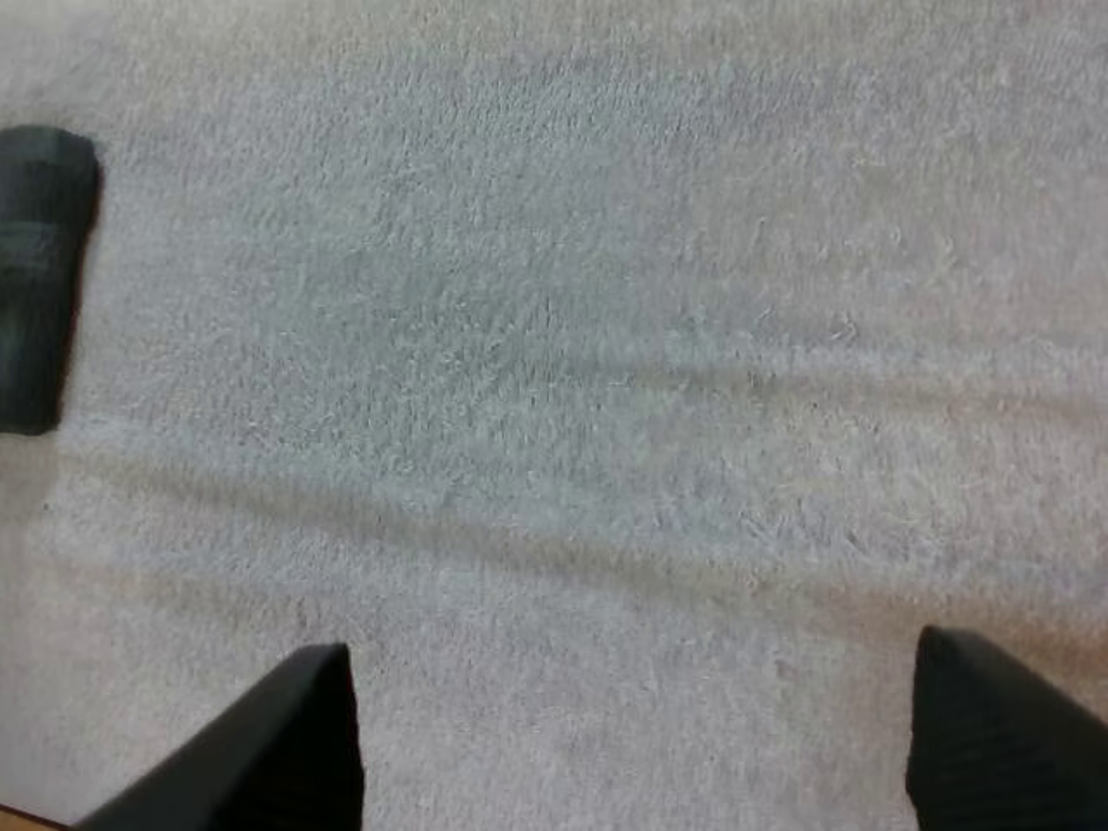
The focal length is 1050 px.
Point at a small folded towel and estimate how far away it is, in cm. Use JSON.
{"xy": [42, 279], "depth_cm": 52.0}
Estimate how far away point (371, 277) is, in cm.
47.5
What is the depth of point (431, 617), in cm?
41.7
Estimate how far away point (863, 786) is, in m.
0.338
